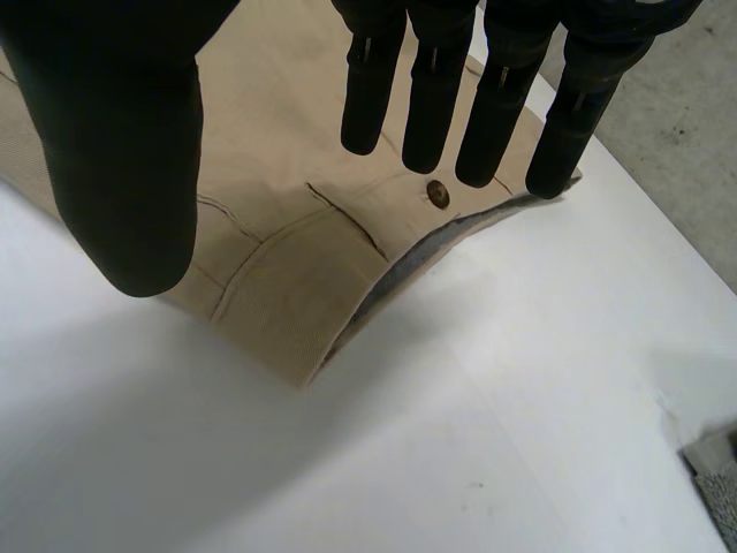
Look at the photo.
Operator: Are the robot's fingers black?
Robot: Yes, they are black.
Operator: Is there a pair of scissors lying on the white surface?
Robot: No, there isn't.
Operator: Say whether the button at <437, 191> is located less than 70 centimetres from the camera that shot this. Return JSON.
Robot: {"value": true}
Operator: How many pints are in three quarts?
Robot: There are six pints in three quarts.
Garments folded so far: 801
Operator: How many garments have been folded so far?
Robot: So far, 801 garments have been folded.
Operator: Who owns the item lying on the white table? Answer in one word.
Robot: Unknown
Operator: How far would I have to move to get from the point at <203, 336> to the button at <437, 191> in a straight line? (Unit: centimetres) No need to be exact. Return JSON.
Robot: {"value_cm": 17}
